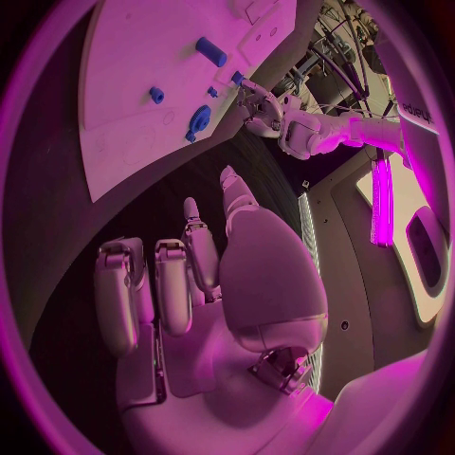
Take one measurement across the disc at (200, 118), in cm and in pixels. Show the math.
Real span ~ 5.8 cm
Edge pixels: (192, 131), (208, 107)
Span in the image = sqrt((208 - 192)**2 + (131 - 107)**2) = 29 px
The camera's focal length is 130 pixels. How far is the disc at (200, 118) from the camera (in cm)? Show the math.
Depth = focal length * real span / span in the image = 130 * 5.8 / 29 = 26.0 cm
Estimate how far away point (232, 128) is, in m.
0.579
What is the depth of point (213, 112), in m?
0.289
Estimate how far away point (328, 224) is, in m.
1.462
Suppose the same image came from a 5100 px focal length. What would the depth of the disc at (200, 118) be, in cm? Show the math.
Depth = focal length * real span / span in the image = 5100 * 5.8 / 29 = 1020.0 cm
